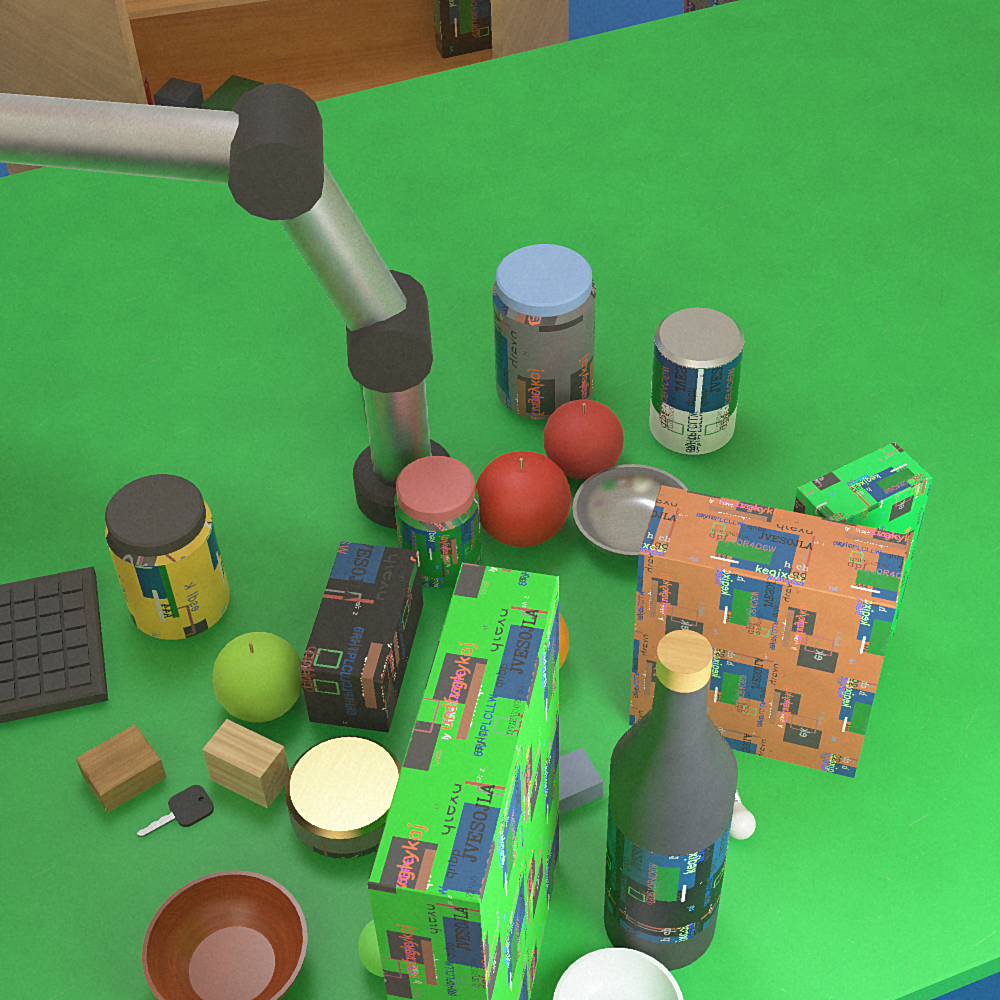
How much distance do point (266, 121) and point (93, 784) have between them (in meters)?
0.48

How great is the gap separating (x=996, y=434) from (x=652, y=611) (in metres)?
0.46

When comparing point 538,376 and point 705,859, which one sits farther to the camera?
point 538,376

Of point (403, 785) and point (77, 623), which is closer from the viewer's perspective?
point (403, 785)

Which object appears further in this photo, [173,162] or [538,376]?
[538,376]

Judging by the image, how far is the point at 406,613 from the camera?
3.999 ft

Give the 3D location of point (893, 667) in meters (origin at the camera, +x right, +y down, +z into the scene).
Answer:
(0.301, 0.128, 1.232)

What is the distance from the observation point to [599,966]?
105.8 cm

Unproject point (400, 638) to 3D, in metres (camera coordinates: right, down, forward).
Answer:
(-0.075, 0.104, 1.207)

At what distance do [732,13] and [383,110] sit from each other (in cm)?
43.4

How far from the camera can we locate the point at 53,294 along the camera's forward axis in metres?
1.56

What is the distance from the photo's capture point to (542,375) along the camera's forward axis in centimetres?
137.5

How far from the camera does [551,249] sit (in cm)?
136.9

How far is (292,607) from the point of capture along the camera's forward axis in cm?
128.8

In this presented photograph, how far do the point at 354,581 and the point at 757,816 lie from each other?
34.3 centimetres

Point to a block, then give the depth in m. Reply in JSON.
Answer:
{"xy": [121, 768], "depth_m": 1.159}

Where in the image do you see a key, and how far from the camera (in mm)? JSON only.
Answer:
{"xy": [184, 809], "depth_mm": 1160}

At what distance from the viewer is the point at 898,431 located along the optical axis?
140.2 cm

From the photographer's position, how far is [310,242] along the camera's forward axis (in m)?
1.13
